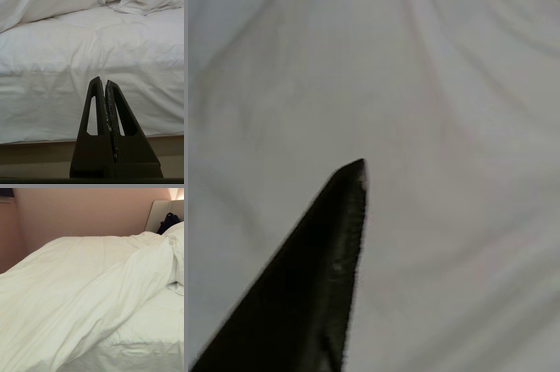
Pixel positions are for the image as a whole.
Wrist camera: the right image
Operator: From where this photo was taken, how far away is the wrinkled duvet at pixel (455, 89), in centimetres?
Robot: The camera sees the wrinkled duvet at pixel (455, 89) at a depth of 32.8cm.
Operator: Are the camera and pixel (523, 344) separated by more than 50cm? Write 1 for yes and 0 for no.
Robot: 0
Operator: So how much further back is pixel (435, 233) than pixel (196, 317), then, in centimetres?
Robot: From the viewpoint, pixel (435, 233) is farther than pixel (196, 317) by approximately 5.4cm.
